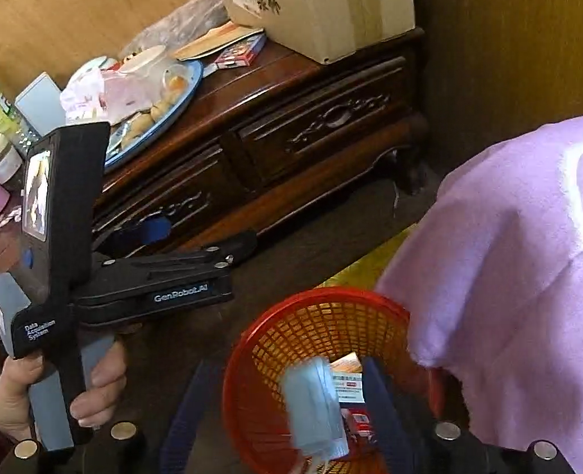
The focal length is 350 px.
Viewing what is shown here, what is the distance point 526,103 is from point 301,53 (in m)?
0.358

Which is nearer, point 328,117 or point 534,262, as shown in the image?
point 534,262

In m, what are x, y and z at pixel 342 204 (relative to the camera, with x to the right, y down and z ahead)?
(0.125, -0.081, 0.845)

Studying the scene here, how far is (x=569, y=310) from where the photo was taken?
12.4 cm

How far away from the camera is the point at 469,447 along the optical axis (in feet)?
0.202

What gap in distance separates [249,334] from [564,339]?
0.282 m

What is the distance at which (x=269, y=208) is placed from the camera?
24.58 inches

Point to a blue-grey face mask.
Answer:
(312, 406)

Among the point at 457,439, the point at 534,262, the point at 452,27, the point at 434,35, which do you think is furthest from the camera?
the point at 434,35

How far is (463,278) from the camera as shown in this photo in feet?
0.693

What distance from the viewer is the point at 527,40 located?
1.136 ft

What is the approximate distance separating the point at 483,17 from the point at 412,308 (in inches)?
18.34

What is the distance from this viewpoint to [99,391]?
17.3 centimetres

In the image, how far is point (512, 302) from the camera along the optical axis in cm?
16.7

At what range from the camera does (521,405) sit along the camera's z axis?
144 millimetres

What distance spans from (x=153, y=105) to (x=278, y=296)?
475 mm

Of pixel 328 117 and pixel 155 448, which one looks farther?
pixel 328 117

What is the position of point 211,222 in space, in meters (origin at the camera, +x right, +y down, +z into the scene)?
(-0.137, -0.027, 0.588)
